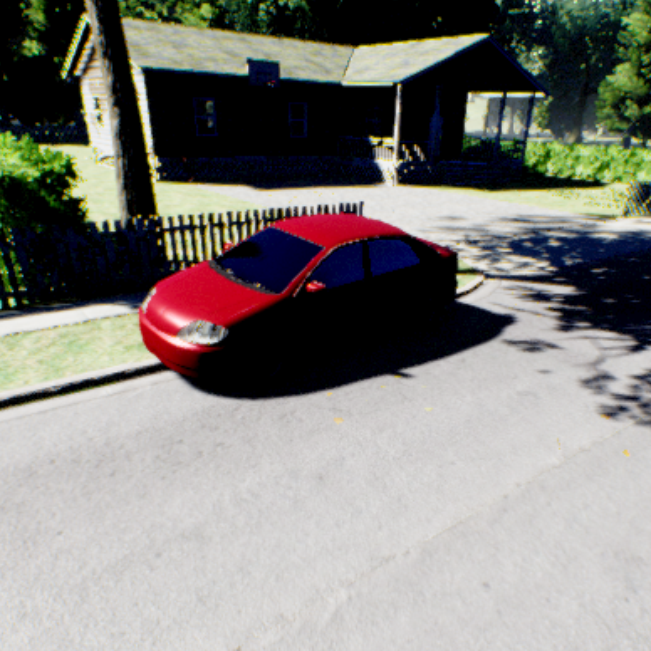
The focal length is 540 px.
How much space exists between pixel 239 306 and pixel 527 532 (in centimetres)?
408

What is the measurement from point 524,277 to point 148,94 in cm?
1980

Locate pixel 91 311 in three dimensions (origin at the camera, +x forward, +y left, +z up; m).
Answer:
(9.07, 3.76, 0.15)

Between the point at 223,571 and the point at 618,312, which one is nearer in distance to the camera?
the point at 223,571

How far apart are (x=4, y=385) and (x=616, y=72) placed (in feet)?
304

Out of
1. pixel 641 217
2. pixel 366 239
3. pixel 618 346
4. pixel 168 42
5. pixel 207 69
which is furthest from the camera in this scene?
pixel 168 42

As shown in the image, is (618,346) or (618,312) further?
(618,312)

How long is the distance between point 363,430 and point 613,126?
88.0 metres

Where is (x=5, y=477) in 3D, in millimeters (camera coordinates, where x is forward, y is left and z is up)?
(4976, 2922, -1425)

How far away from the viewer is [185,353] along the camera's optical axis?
6.35 meters

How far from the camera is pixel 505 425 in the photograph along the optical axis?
19.2ft

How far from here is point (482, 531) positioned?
4.21 meters

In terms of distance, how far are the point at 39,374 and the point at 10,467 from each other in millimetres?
1877

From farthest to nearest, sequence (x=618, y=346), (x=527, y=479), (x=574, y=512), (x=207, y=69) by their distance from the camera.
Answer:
(x=207, y=69) > (x=618, y=346) > (x=527, y=479) > (x=574, y=512)

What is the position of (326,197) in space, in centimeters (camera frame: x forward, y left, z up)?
(2345, -12, 516)

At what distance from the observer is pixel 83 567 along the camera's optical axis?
12.8ft

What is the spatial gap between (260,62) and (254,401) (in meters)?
23.1

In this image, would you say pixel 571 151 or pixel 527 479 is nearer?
pixel 527 479

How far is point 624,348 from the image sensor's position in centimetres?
804

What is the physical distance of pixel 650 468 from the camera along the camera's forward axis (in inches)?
199

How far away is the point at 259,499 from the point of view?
4.63 metres

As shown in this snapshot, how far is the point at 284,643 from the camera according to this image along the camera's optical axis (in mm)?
3238

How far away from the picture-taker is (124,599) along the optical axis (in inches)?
142
